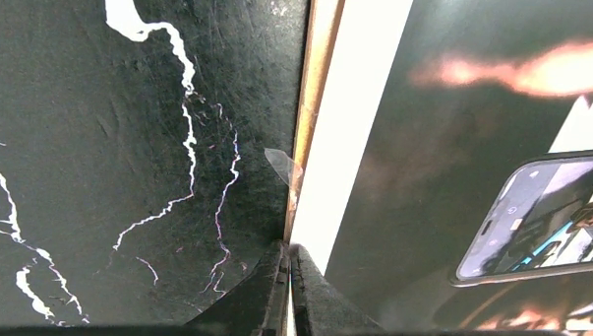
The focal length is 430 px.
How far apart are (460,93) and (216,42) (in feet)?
0.222

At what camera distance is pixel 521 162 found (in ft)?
0.464

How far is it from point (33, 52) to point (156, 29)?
0.026 m

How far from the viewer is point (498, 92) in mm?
122

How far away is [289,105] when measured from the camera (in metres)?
0.113

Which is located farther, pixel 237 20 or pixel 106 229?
pixel 106 229

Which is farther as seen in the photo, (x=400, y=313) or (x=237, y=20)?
(x=400, y=313)

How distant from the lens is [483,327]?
20.6 centimetres

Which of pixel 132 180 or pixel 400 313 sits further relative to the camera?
pixel 400 313

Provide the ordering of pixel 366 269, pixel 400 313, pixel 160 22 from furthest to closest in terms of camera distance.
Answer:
1. pixel 400 313
2. pixel 366 269
3. pixel 160 22

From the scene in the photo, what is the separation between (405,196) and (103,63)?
9.7 centimetres

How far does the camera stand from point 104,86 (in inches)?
3.91

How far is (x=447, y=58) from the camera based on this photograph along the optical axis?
11.3 centimetres

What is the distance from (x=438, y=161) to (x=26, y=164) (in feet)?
0.380

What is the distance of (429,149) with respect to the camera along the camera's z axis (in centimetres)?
13.0

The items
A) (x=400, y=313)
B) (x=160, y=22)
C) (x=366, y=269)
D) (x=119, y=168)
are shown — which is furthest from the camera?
(x=400, y=313)

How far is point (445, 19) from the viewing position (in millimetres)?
106

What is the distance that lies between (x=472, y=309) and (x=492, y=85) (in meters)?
0.120

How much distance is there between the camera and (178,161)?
11.6cm

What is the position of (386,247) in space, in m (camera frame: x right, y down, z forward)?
(0.033, 0.029, 0.155)

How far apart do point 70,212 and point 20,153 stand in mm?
22

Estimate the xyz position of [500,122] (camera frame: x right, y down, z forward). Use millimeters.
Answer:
(62, -14, 129)

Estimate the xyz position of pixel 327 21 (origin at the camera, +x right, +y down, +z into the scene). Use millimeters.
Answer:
(7, -34, 101)
